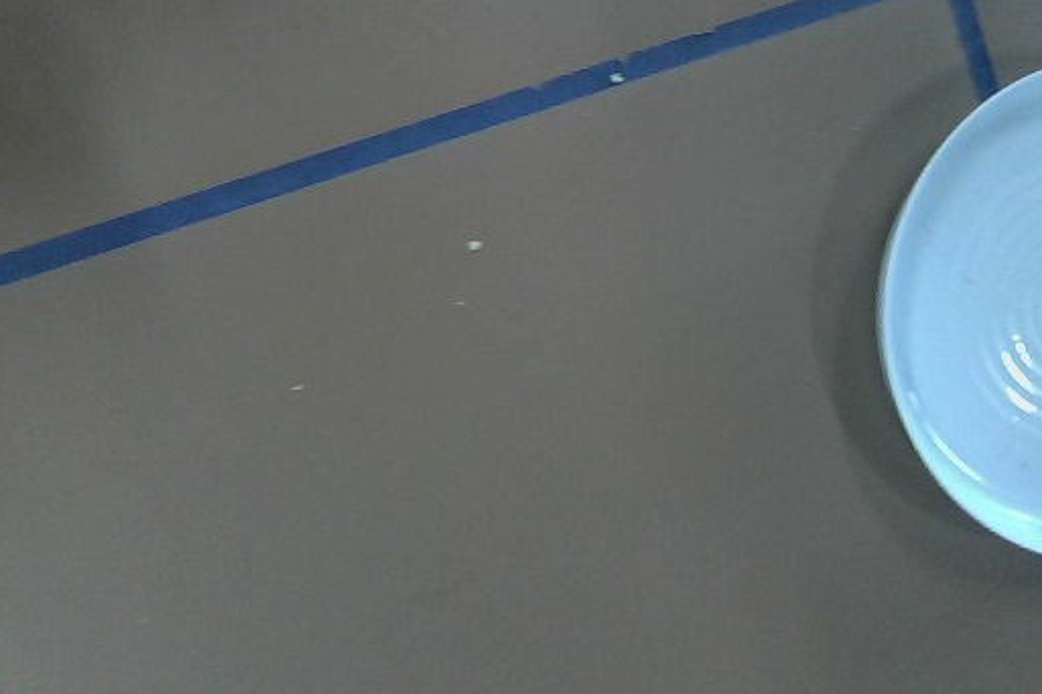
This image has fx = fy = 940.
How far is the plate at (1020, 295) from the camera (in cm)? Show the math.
Actual size ≈ 17.3 cm
Edge pixels: (1019, 80), (1019, 544)
Apparent size = 544 - 80 = 464 px
Depth = focal length · actual size / apparent size = 940 · 17.3 / 464 = 35.0 cm
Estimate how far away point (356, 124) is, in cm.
32.8
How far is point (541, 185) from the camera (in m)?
0.34
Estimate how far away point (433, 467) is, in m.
0.33
